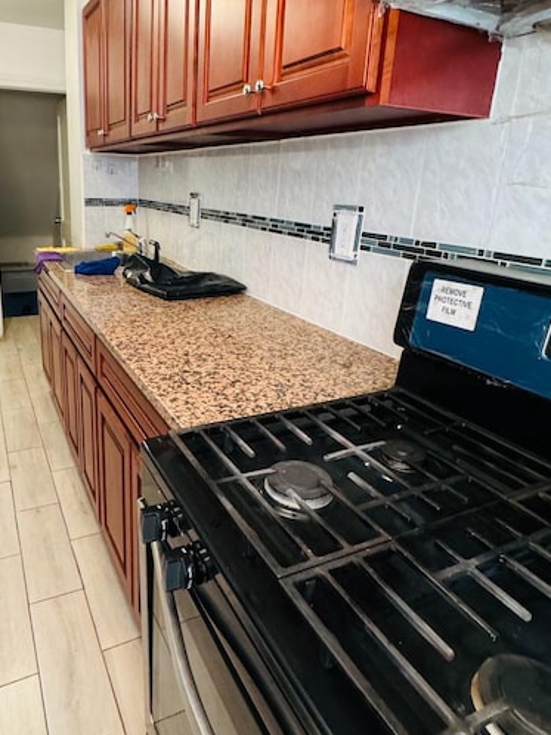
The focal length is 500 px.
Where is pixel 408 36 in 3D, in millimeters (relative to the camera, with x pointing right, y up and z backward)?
(223, 574, -848)

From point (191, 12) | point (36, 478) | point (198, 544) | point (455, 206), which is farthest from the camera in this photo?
point (36, 478)

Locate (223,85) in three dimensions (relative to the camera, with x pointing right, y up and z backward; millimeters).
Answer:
(-140, 747, -1232)

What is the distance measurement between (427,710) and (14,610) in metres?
1.53

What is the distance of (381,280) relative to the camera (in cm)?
134

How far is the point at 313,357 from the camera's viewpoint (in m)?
1.33

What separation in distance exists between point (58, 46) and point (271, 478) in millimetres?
4032

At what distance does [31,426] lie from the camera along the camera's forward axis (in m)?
2.60

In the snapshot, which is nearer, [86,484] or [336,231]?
[336,231]

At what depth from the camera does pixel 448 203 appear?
3.76 feet

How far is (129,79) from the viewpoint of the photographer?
1.85 meters

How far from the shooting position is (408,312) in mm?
1051

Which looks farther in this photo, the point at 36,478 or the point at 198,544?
the point at 36,478

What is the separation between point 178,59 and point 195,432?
124 centimetres

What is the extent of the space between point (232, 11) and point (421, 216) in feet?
2.29

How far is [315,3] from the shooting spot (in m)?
0.93

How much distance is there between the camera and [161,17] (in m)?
1.52

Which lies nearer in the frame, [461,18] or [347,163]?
[461,18]

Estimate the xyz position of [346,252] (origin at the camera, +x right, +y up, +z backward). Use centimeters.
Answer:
(19, 33, -142)

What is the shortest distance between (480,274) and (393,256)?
1.27 ft

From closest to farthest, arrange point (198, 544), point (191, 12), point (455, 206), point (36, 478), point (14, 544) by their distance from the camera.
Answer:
point (198, 544) < point (455, 206) < point (191, 12) < point (14, 544) < point (36, 478)

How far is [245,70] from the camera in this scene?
3.74 feet

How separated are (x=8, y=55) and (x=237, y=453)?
3.91 metres
